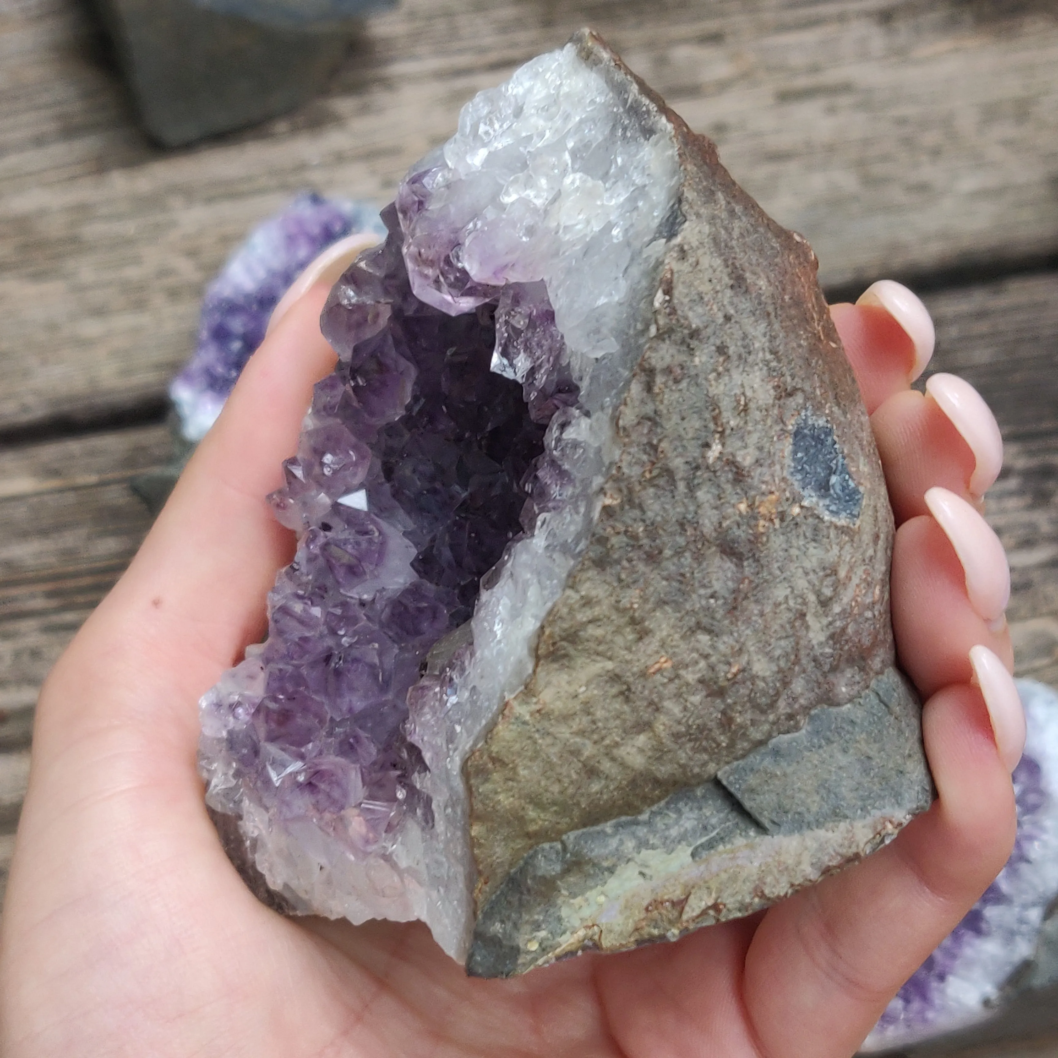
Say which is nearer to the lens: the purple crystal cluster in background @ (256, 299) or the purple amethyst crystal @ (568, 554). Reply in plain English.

Between the purple crystal cluster in background @ (256, 299) and the purple amethyst crystal @ (568, 554), the one that comes first in depth is the purple amethyst crystal.

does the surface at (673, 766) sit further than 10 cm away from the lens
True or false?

True.

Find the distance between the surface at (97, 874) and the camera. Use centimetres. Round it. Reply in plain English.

The distance from the camera to the surface at (97, 874) is 21 cm.

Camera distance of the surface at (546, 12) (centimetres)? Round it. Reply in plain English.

The distance between the lens and the surface at (546, 12) is 35 cm.

